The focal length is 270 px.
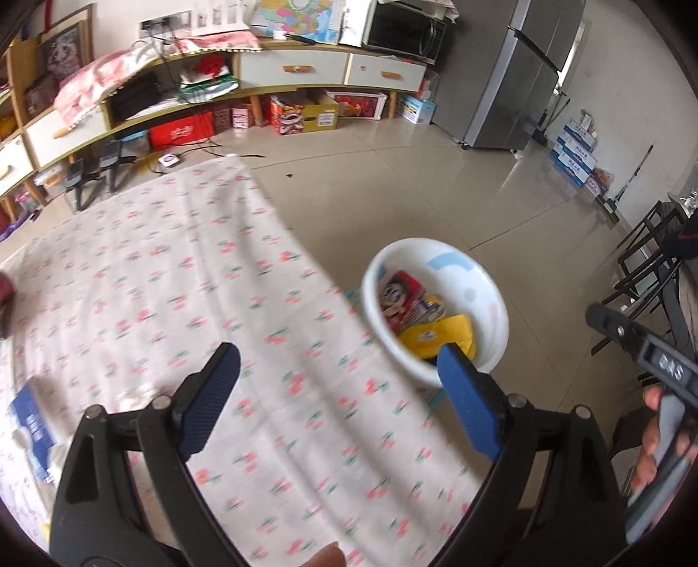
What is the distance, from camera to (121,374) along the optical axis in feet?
0.543

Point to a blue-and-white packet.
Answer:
(31, 430)

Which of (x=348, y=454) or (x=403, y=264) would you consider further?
(x=403, y=264)

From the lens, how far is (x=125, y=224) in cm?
25.2

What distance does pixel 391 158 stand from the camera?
3.448 feet

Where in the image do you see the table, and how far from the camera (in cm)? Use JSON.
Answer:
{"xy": [183, 279], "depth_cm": 23.0}

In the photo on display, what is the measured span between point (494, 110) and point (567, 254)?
85.2 cm

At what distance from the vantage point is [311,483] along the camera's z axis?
0.498ft

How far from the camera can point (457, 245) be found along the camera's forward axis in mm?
807

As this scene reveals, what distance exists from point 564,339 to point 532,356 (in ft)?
0.726

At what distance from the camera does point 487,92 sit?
1.002 meters

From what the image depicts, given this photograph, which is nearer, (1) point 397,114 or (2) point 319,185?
(2) point 319,185

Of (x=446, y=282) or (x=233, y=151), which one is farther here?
(x=233, y=151)

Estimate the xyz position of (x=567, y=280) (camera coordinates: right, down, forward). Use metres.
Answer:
(0.997, 0.026, 0.845)

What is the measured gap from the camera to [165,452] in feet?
0.147

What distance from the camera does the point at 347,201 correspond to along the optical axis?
0.831 metres

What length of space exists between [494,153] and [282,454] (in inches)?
74.98

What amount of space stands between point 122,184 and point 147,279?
882 millimetres

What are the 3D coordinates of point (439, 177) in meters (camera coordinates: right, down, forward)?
(0.434, -0.413, 1.041)
